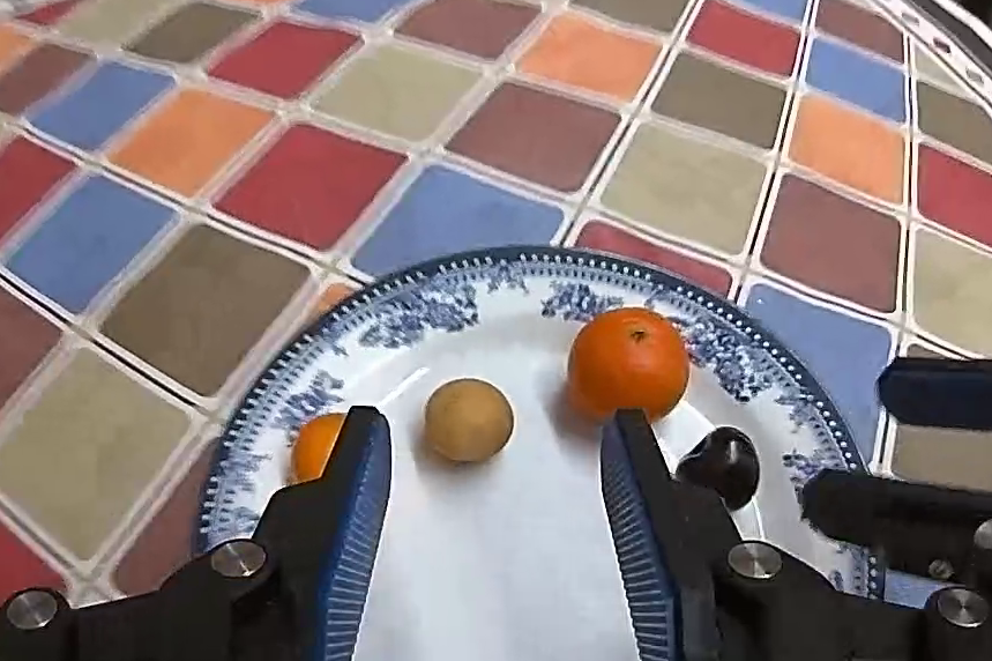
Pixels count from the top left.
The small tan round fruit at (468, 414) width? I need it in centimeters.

It measures about 2.8 centimeters.

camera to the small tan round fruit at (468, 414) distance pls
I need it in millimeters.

Roughly 215 millimeters.

